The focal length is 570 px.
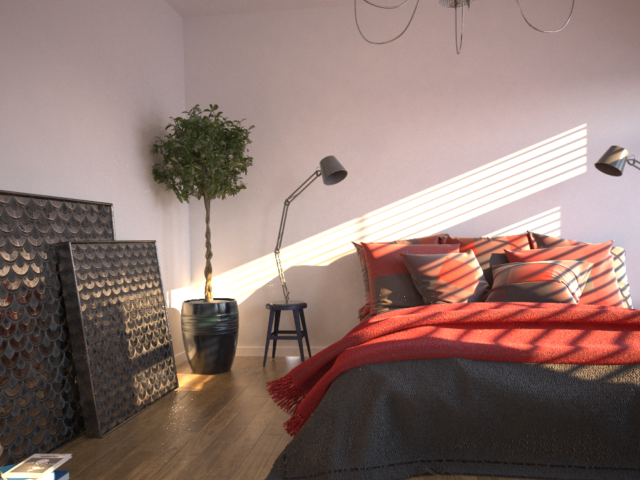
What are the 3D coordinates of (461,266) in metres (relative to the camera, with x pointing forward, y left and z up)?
(3.96, -0.98, -0.18)

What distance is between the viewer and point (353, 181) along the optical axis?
478 cm

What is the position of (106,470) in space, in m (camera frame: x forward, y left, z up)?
(2.46, 0.94, -1.01)

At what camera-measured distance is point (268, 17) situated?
16.0 ft

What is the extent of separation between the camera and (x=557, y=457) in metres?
2.32

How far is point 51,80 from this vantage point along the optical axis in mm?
3087

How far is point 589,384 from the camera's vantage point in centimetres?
234

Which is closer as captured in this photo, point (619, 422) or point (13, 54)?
point (619, 422)

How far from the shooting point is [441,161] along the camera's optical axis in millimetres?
4675

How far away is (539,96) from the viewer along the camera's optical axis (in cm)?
456

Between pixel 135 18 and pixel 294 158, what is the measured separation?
1.57 meters

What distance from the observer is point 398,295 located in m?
3.95

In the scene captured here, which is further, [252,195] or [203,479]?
[252,195]

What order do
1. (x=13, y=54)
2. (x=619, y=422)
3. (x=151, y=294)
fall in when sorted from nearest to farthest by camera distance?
(x=619, y=422) < (x=13, y=54) < (x=151, y=294)

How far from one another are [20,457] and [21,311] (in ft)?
2.12

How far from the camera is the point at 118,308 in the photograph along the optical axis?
10.7ft

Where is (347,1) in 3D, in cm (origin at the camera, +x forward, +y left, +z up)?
(470, -22, 192)

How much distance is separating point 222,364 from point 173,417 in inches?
41.8

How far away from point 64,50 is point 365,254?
7.67ft

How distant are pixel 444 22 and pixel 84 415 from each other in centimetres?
389

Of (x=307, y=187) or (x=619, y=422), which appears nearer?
(x=619, y=422)

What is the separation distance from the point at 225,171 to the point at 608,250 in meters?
2.78

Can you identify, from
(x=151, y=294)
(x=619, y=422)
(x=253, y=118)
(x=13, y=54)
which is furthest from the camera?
(x=253, y=118)
